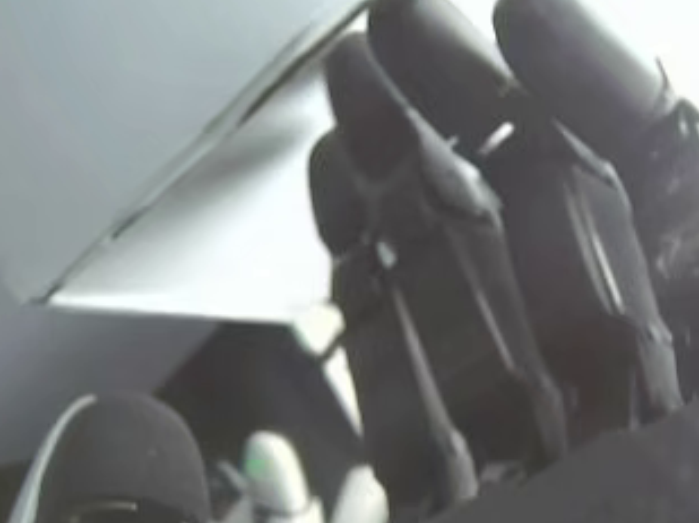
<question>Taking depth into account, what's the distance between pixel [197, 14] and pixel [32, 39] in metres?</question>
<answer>0.036</answer>
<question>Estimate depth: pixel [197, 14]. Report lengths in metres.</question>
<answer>0.164</answer>
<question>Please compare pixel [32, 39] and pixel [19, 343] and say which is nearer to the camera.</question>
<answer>pixel [32, 39]</answer>
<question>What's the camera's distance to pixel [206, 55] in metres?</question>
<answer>0.163</answer>
